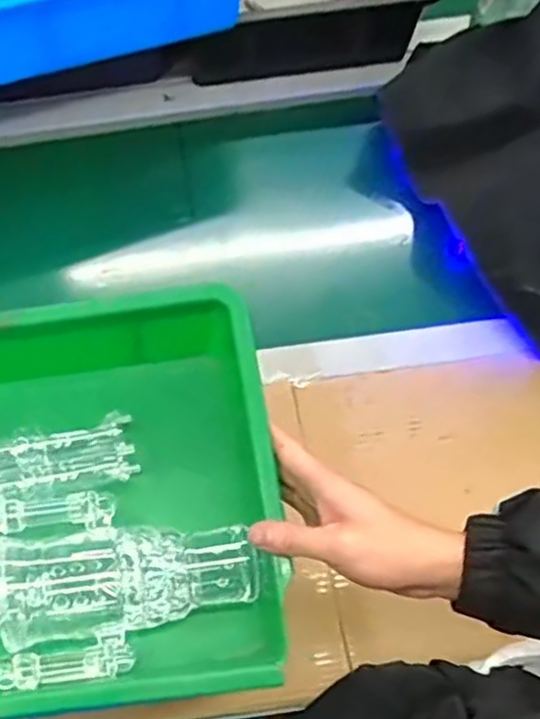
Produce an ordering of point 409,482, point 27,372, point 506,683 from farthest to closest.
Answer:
point 409,482
point 27,372
point 506,683

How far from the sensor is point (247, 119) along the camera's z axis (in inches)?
33.91

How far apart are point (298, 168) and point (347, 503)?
55.2cm

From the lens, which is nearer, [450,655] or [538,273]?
[450,655]

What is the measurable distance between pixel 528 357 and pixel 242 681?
475 millimetres

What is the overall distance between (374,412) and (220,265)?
0.27m

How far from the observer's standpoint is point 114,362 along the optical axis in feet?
1.86

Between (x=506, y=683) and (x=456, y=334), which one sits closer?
(x=506, y=683)

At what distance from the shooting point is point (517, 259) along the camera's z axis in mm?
729

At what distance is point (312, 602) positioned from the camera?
60.1cm

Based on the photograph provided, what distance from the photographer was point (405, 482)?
2.219ft

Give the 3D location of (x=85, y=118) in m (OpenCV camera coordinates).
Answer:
(-0.220, -0.273, 0.844)

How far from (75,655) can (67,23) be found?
568mm

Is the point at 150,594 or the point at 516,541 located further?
the point at 150,594

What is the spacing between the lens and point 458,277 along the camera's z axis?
0.77m

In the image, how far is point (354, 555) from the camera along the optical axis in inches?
16.52

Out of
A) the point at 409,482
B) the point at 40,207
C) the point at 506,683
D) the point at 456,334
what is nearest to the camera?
the point at 506,683

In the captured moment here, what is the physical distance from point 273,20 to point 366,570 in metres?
0.60

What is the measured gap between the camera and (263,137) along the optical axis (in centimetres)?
86.6

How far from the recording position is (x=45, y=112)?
2.727 feet

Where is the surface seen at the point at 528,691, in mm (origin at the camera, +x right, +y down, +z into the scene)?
(143, 187, 388)

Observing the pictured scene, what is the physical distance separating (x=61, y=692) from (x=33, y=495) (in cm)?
14.7

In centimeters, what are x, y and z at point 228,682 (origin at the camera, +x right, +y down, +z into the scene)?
(-2.5, 20.1, 40.8)
